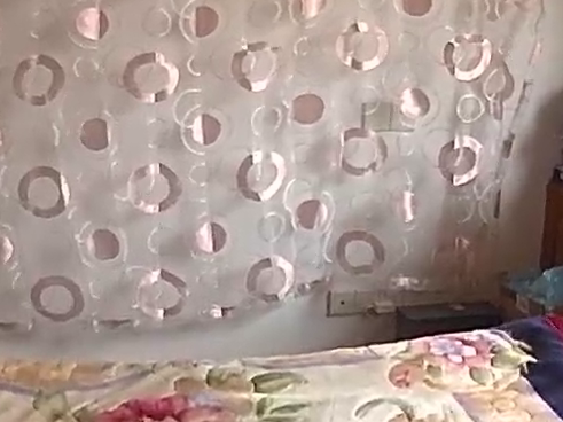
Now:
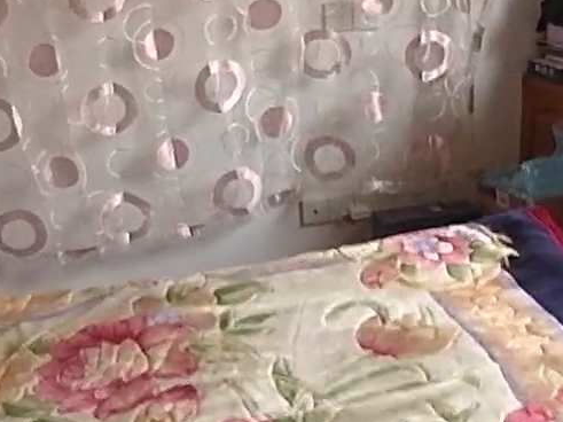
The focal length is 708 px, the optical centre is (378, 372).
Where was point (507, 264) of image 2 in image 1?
[525, 370]
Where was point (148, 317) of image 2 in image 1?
[189, 397]
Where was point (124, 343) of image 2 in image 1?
[165, 420]
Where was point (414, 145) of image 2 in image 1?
[441, 245]
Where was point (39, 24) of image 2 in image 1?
[93, 98]
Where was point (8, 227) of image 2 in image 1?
[47, 292]
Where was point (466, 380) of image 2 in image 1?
out of view
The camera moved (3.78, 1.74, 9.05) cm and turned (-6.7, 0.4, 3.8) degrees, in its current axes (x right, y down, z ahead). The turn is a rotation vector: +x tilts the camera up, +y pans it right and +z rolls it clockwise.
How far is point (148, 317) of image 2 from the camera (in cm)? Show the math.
Match in image 1: (189, 397)
Lens distortion: too large to triangulate
Estimated depth: about 119.8 cm
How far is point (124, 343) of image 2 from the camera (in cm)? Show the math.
Match in image 1: (165, 420)
Lens distortion: too large to triangulate
Estimated depth: about 113.3 cm
